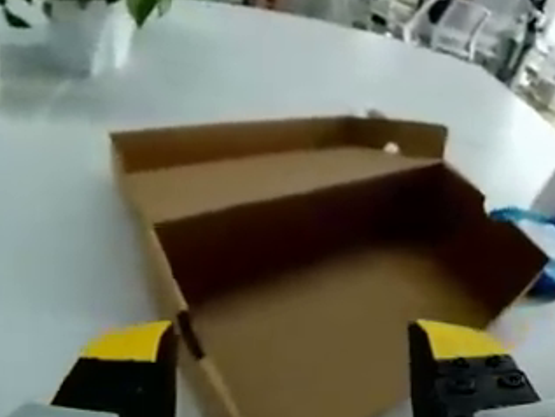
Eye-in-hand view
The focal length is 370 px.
Input: camera to the open brown cardboard shoe box near (321, 325) distance pls
Give it in mm.
Output: Approximately 285 millimeters.
Input: Which is the more faraway one, the spot at (270, 253) or the spot at (534, 77)?
Output: Looks like the spot at (534, 77).
Input: does the spot at (244, 246) sit further than 100 millimeters away from the lens
Answer yes or no.
Output: yes
Input: Which of the two, the spot at (331, 351) or the spot at (100, 167), is further from the camera?
Output: The spot at (100, 167), it's more distant.
Input: How far off is the spot at (494, 67) from whoever took this picture (mm)?
Output: 3324 millimeters, roughly.
Input: Report the depth value at the spot at (177, 51). Give it in mm.
Output: The spot at (177, 51) sits about 616 millimeters away.
